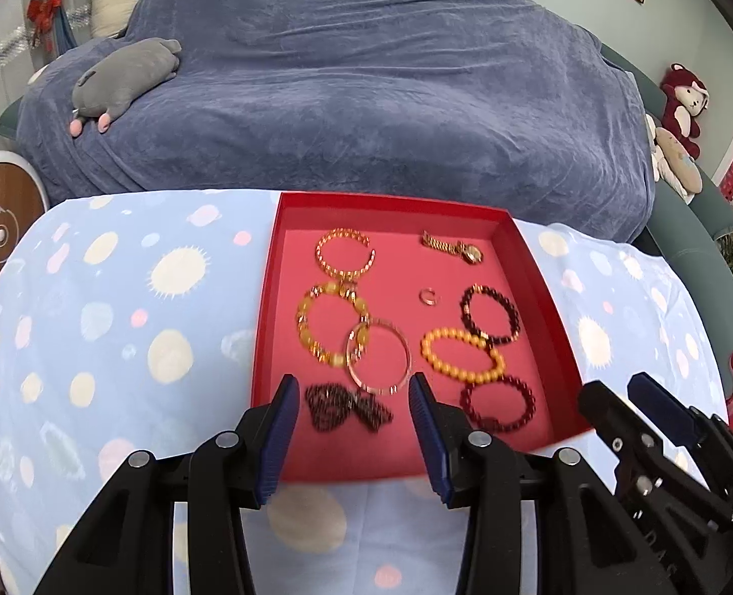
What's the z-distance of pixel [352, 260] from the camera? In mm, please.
About 293 mm

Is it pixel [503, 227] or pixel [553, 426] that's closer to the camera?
Pixel [553, 426]

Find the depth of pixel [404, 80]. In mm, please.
About 765 mm

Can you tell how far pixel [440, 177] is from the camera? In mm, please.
About 731 mm

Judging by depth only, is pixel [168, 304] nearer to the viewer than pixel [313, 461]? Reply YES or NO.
NO

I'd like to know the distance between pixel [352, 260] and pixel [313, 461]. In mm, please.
About 182 mm

